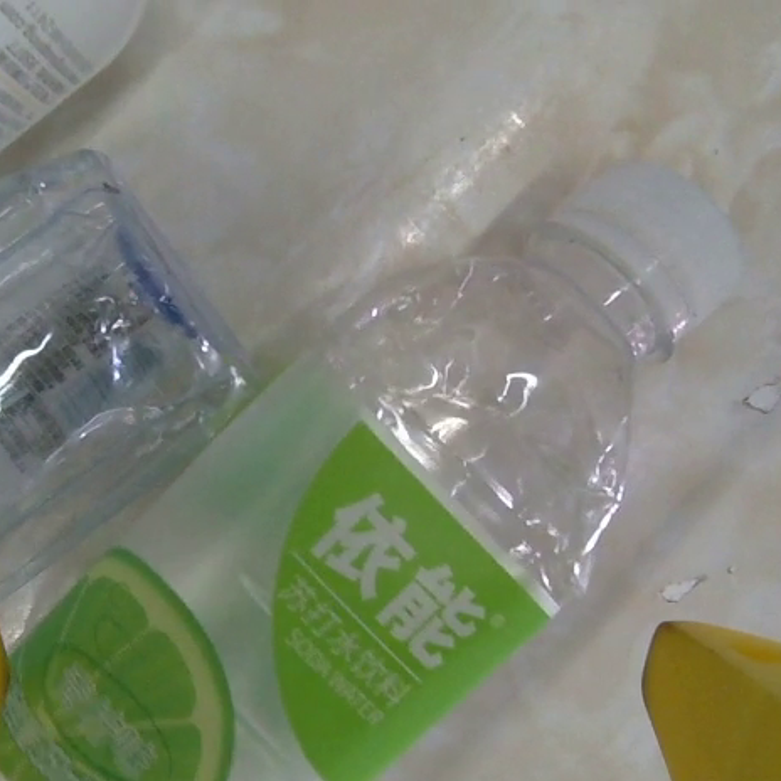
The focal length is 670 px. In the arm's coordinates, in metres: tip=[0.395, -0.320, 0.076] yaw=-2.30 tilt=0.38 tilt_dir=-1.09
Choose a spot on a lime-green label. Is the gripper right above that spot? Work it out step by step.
Lime-green label: at (396, 613)
Going straight down, the gripper lands at: (326, 651)
Error right in the picture ≈ 0.010 m
Error up in the picture ≈ 0.006 m
Picture right, in the arm's axes = (cos(yaw), sin(yaw)) = (cos(-2.30), sin(-2.30)) = (-0.666, -0.746)
Picture up, in the arm's axes = (-sin(yaw), cos(yaw)) = (0.746, -0.666)
Move = error right · picture right + error up · picture up = 0.010 · (-0.666, -0.746) + 0.006 · (0.746, -0.666) = (-0.002, -0.011) m
New position = tip + move = (0.395, -0.320) + (-0.002, -0.011) = (0.393, -0.331) m
Distance to move = √((-0.002)² + (-0.011)²) = 0.011 m
Lined up (within 0.02 m)? 0.011 < 0.02, so yes
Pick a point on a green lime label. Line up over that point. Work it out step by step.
Green lime label: at (116, 714)
Going straight down, the gripper lands at: (326, 651)
Error right in the picture ≈ -0.030 m
Error up in the picture ≈ -0.009 m
Picture right, in the arm's axes = (cos(yaw), sin(yaw)) = (cos(-2.30), sin(-2.30)) = (-0.666, -0.746)
Picture up, in the arm's axes = (-sin(yaw), cos(yaw)) = (0.746, -0.666)
Move = error right · picture right + error up · picture up = -0.030 · (-0.666, -0.746) + (-0.009) · (0.746, -0.666) = (0.013, 0.028) m
New position = tip + move = (0.395, -0.320) + (0.013, 0.028) = (0.408, -0.292) m
Distance to move = √(0.013² + 0.028²) = 0.031 m
Lined up to begin with (within 0.02 m)? 0.031 ≥ 0.02, so no
